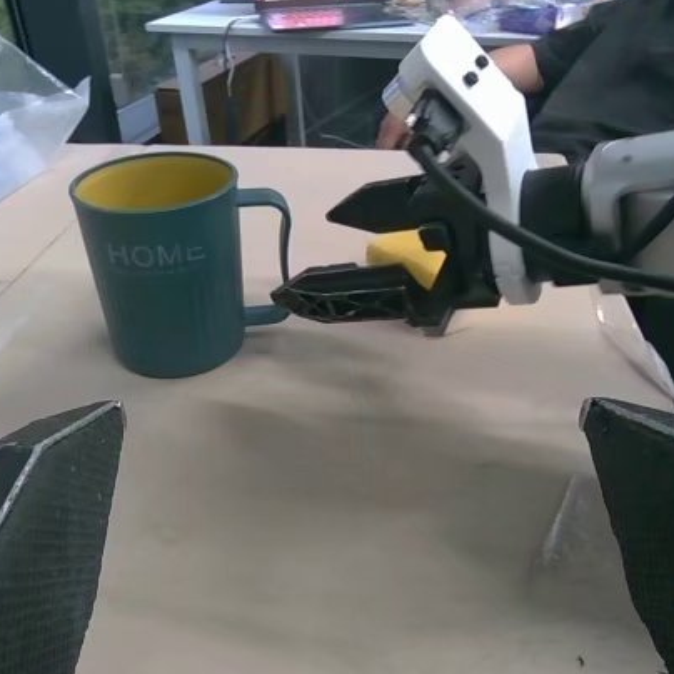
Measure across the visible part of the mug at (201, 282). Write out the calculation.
Physical span ≈ 11.1 cm
Edges: (165, 153), (224, 363)
Span in the image = √((224 − 165)² + (363 − 153)²) = 218 px
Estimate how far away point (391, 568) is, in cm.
24.3
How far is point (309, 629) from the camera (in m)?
0.224
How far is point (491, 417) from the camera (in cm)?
30.8
